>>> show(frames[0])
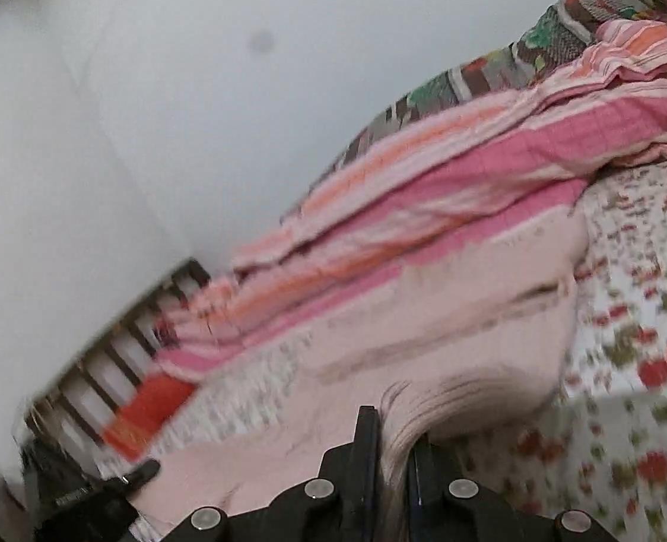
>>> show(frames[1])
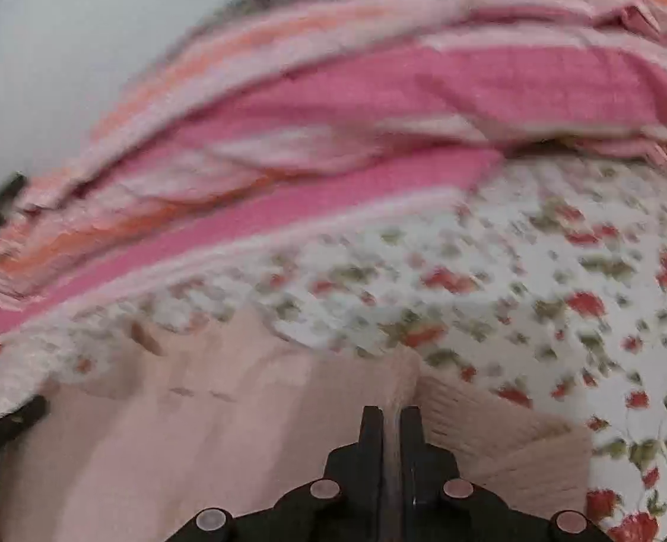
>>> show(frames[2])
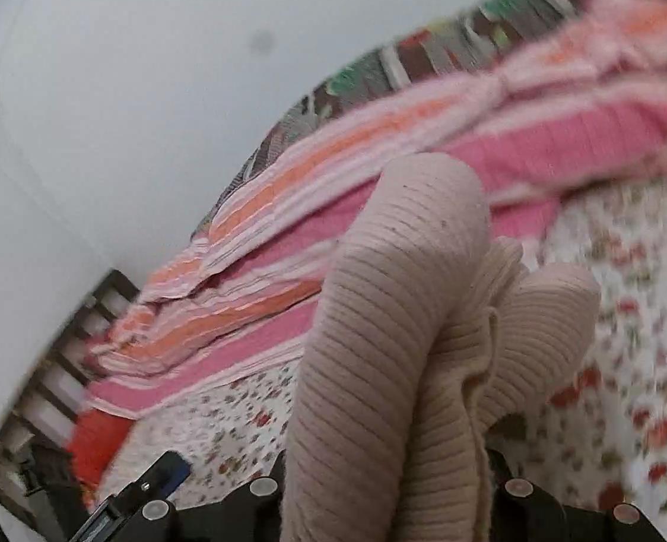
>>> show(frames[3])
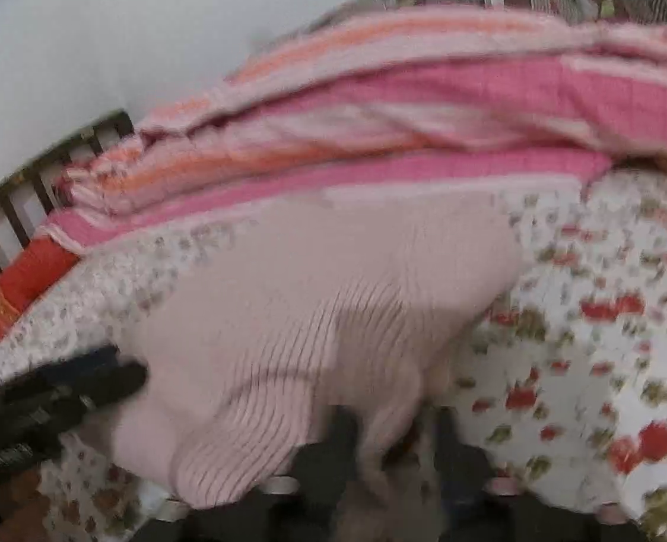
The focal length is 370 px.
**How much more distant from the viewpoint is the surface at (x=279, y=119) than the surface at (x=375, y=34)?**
About 8.5 cm.

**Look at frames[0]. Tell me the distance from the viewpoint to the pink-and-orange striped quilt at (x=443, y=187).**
57.0 cm from the camera.

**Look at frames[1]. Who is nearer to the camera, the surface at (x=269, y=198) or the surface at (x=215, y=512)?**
The surface at (x=215, y=512) is closest.

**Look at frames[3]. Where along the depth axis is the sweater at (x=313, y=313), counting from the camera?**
Looks like 15.2 cm.

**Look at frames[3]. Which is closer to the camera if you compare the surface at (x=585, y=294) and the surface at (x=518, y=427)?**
The surface at (x=518, y=427), it seems.

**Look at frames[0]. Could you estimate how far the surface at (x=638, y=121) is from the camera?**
I'd say 35.6 cm.

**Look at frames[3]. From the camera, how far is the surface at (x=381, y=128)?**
It's about 42.3 cm away.

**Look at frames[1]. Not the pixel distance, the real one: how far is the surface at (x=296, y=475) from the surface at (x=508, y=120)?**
roughly 29.4 cm

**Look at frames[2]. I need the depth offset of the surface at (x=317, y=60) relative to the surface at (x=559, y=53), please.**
Approximately 29.0 cm.

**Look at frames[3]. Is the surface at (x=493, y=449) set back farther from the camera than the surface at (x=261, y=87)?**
no

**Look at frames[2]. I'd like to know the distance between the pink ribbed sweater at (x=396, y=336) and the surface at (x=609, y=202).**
Estimated: 40.9 cm.

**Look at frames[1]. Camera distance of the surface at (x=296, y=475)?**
Maybe 12.5 cm.

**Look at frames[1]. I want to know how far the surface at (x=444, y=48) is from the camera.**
About 25.7 cm from the camera.

